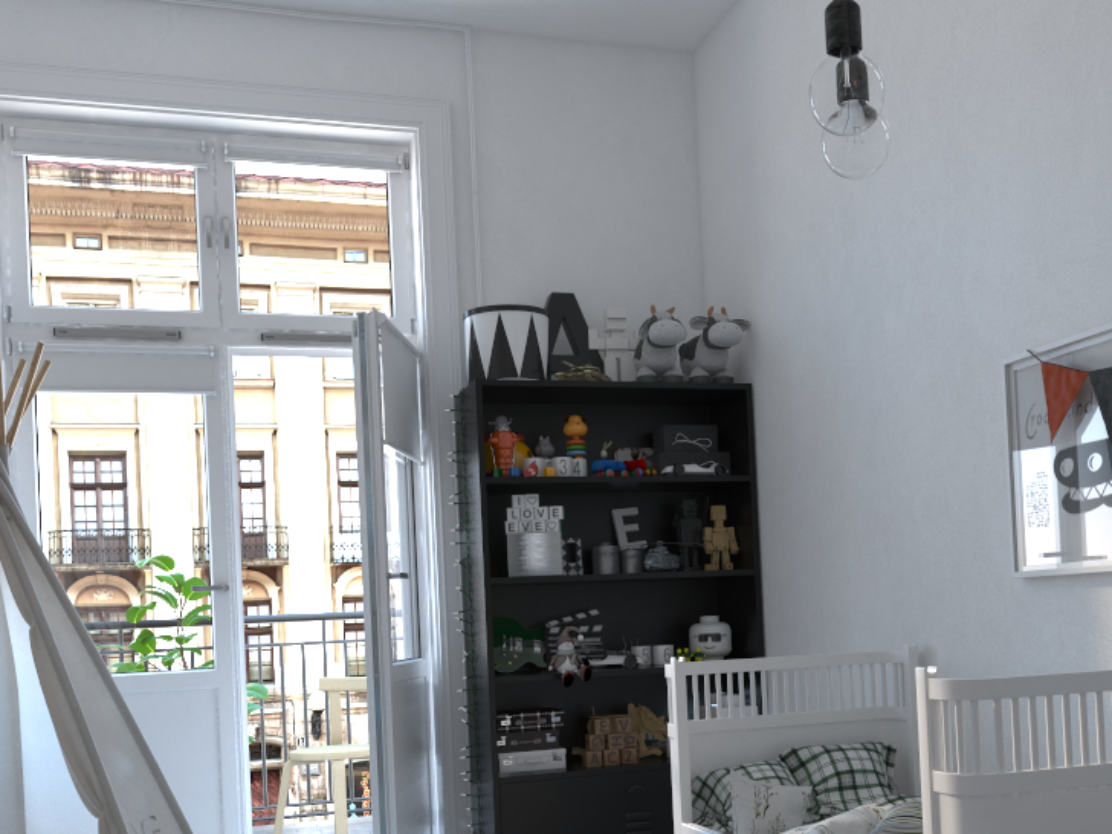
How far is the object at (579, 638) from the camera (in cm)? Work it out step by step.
Opposite edges: (544, 639), (603, 629)
Real size ≈ 19.8 cm
Size in pixels = √((603 - 544)² + (639 - 629)²) = 60 px
Focal length ≈ 1350 px
Depth = focal length × real size / size in pixels = 1350 × 19.8 / 60 = 445.5 cm
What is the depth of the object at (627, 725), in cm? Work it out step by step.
Opposite edges: (587, 722), (668, 740)
Real size ≈ 27.5 cm
Size in pixels = √((668 - 587)² + (740 - 722)²) = 83 px
Depth = focal length × real size / size in pixels = 1350 × 27.5 / 83 = 447.3 cm
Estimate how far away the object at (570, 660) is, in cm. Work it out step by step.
Opposite edges: (565, 626), (586, 681)
Real size ≈ 18.1 cm
Size in pixels = √((586 - 565)² + (681 - 626)²) = 59 px
Depth = focal length × real size / size in pixels = 1350 × 18.1 / 59 = 414.2 cm
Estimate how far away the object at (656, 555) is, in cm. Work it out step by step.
Opposite edges: (619, 557), (698, 555)
Real size ≈ 25.7 cm
Size in pixels = √((698 - 619)² + (557 - 555)²) = 79 px
Depth = focal length × real size / size in pixels = 1350 × 25.7 / 79 = 439.2 cm
